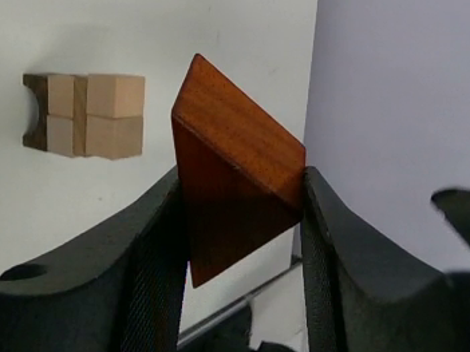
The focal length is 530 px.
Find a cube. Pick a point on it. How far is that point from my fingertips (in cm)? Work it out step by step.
Where the fingertips would meet: at (245, 170), depth ≈ 14.9 cm
Cube: at (114, 97), depth ≈ 36.8 cm
Ahead = object depth - fingertip depth = 36.8 - 14.9 = 21.9 cm
Right of the fingertips ≈ -10.1 cm
Down from the fingertips ≈ -2.5 cm
Distance = √(ahead² + right² + down²) = √(21.9² + (-10.1)² + (-2.5)²) = 24.2 cm
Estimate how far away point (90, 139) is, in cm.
38.5
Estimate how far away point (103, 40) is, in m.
0.48
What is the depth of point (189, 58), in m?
0.59
